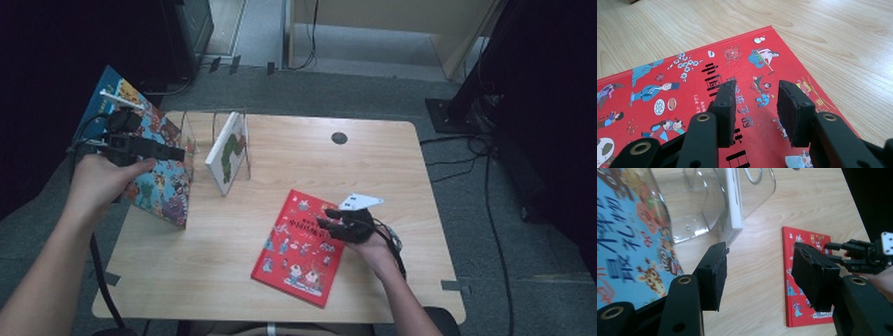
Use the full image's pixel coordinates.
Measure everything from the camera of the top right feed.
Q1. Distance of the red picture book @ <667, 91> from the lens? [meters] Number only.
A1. 0.151

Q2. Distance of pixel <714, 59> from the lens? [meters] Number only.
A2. 0.171

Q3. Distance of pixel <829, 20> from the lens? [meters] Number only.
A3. 0.207

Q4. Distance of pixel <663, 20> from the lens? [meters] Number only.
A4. 0.248

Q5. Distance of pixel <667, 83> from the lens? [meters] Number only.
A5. 0.157

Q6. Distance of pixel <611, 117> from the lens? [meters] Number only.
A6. 0.141

